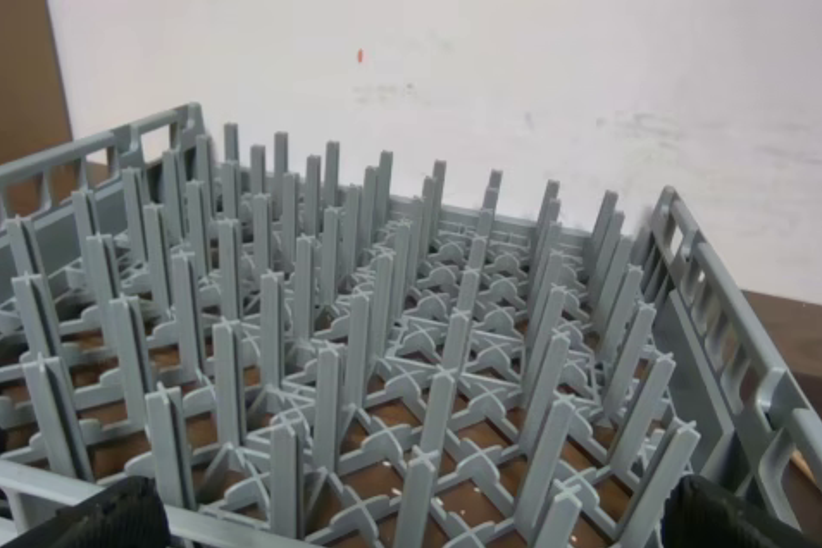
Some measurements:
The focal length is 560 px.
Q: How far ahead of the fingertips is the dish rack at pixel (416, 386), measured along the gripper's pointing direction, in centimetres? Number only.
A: 22.4
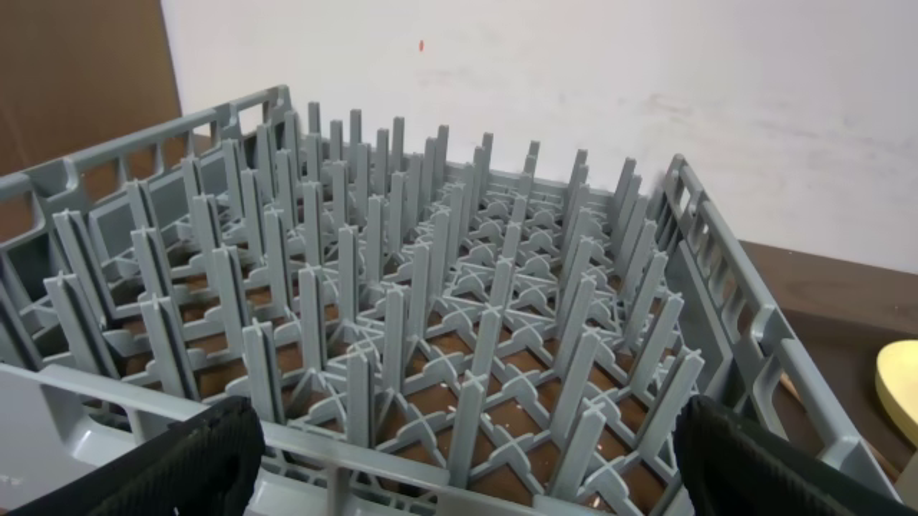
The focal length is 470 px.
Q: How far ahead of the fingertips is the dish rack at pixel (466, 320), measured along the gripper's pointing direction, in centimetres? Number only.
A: 22.4
